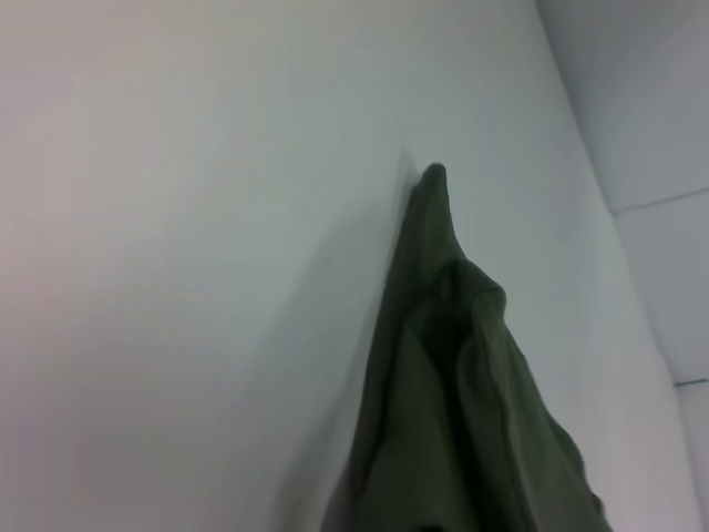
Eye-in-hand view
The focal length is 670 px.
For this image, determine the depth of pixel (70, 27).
Maybe 14.4 cm.
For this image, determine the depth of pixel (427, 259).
Maybe 26.6 cm.
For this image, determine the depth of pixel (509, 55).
Maybe 60.1 cm.
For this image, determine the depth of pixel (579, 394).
Maybe 50.7 cm.
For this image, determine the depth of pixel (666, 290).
Maybe 105.5 cm.
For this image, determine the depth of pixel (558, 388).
Maybe 45.0 cm.
